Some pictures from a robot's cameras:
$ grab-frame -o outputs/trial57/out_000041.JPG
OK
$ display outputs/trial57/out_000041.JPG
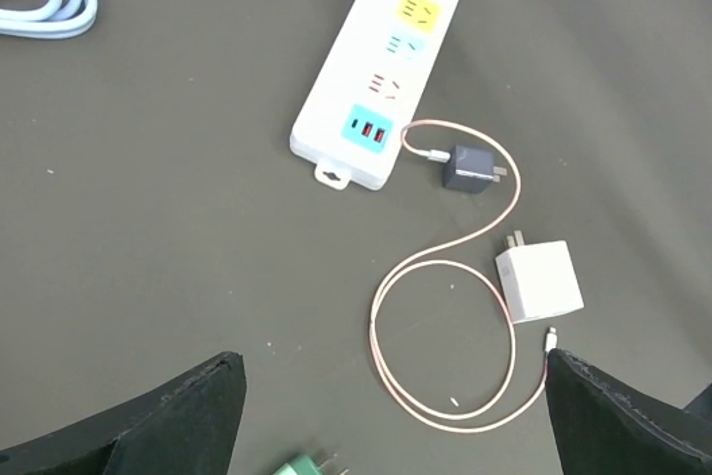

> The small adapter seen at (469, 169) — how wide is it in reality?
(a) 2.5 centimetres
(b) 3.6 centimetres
b
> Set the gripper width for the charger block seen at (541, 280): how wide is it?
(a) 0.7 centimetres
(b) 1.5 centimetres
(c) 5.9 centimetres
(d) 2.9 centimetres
c
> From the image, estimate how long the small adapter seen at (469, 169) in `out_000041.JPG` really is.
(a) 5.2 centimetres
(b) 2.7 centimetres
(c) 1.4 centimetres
a
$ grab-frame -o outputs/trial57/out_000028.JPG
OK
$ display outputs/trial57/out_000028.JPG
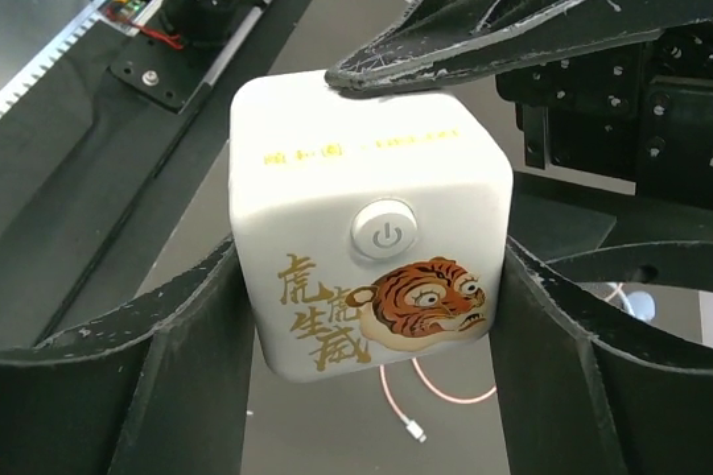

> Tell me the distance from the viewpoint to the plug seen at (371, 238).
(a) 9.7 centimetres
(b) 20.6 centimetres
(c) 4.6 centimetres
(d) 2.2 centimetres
a
